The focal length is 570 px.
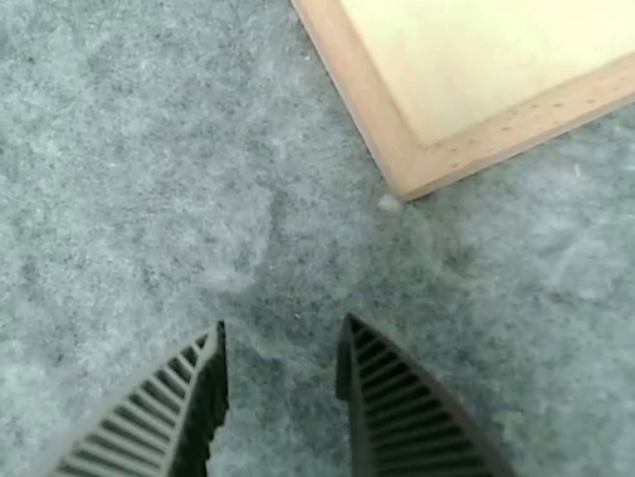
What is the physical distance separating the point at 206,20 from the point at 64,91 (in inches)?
1.70

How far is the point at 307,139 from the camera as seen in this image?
5.66 inches

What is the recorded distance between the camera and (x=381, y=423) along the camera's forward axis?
91 millimetres

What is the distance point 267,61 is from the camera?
150 mm

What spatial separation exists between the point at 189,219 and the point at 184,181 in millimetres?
10

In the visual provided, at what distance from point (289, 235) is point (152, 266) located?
0.115 ft

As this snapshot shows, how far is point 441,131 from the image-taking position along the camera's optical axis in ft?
0.451

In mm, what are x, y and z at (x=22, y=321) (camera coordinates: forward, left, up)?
(138, 74, -21)

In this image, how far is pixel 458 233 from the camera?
0.444ft

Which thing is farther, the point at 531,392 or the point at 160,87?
the point at 160,87

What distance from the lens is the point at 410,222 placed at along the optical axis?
0.137 m

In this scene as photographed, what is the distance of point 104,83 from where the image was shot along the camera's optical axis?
0.152 m

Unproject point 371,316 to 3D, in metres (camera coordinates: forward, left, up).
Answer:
(0.132, -0.013, -0.018)

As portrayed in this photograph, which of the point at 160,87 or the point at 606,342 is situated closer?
the point at 606,342

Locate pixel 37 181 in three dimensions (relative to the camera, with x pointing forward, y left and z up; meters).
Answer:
(0.147, 0.074, 0.015)

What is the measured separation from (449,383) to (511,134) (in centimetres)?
5.9

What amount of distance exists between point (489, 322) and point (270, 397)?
5.2 cm

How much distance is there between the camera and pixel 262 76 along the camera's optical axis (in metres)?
0.149

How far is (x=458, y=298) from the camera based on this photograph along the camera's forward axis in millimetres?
132

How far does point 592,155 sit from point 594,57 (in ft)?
0.082
